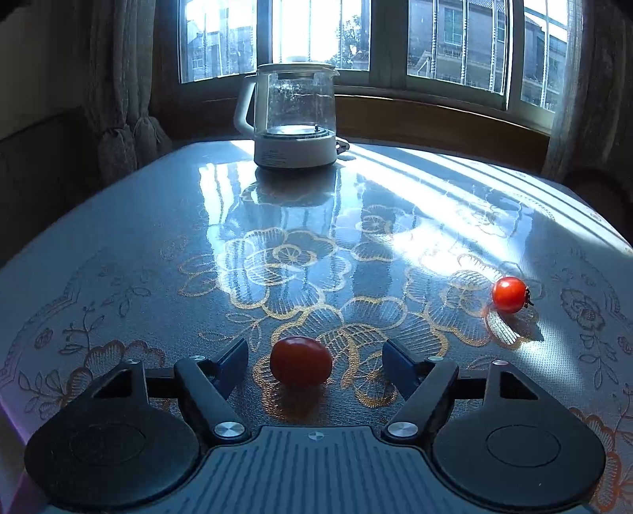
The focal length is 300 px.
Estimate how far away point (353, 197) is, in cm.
33.4
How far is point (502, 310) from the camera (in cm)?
18.4
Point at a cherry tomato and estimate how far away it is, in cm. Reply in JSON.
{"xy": [301, 360], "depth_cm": 13.4}
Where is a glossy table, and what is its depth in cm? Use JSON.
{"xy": [158, 237], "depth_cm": 26.6}
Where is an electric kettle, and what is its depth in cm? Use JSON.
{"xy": [295, 115], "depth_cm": 39.3}
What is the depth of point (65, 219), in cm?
32.5
